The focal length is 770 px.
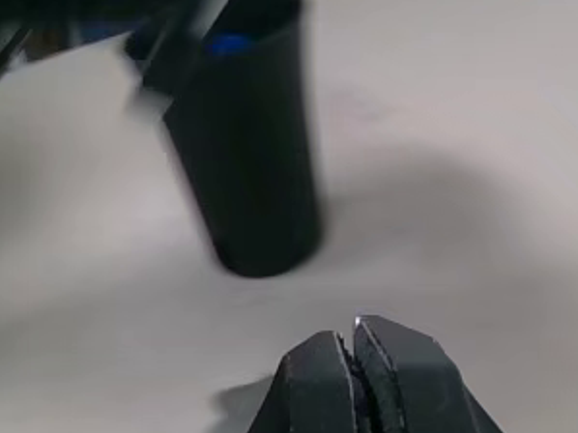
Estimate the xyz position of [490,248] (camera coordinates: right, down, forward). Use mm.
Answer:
(92, 15, 349)

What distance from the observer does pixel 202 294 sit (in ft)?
1.203

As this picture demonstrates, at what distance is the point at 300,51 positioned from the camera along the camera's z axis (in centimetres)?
32.4

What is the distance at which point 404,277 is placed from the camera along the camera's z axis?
13.59 inches

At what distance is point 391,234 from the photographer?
0.375m

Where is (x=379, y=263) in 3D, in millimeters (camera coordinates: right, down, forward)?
(42, 23, 358)

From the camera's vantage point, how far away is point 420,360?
0.077m

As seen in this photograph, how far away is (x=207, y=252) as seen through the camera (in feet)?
1.301

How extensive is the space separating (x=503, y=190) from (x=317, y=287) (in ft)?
0.358

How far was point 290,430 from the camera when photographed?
68mm

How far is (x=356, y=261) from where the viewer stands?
36.3 cm

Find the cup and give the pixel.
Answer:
[252, 134]
